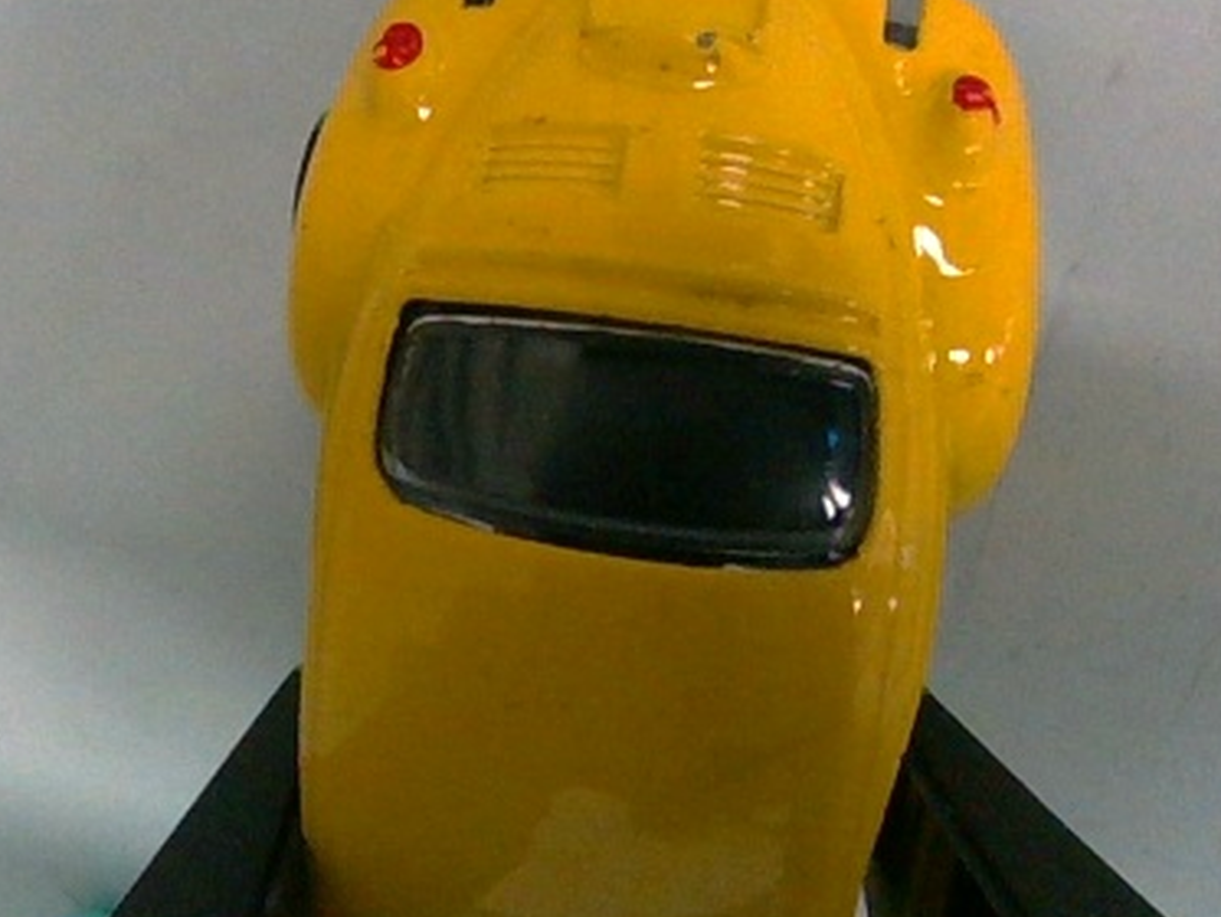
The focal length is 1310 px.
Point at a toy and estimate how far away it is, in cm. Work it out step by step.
Location: (666, 250)
Endpoints: (319, 514), (947, 514)
Apparent size = 947 − 319 = 628 px
Real size ≈ 3.5 cm
Depth = focal length × real size / apparent size = 1310 × 3.5 / 628 = 7.3 cm
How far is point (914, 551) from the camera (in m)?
0.07
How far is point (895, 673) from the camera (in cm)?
7.1
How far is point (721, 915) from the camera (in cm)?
7.4
